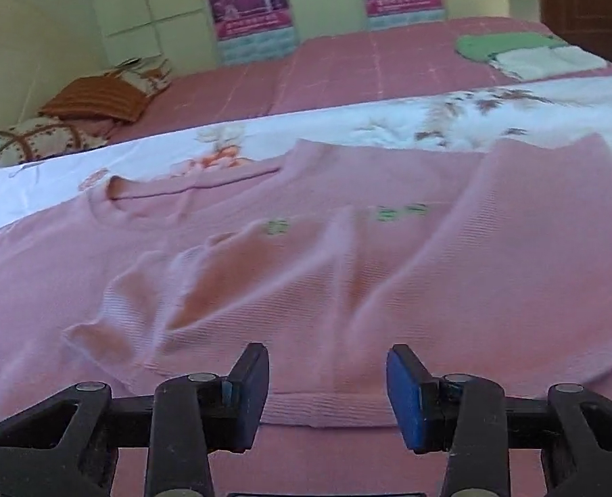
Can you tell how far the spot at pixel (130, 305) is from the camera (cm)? around 21.8 cm
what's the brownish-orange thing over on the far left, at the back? a cushion
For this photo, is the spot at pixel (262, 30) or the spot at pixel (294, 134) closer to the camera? the spot at pixel (294, 134)
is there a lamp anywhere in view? no, there isn't
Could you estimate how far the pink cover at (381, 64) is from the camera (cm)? around 137.5 cm
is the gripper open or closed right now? it's open, with a gap between the two fingers.
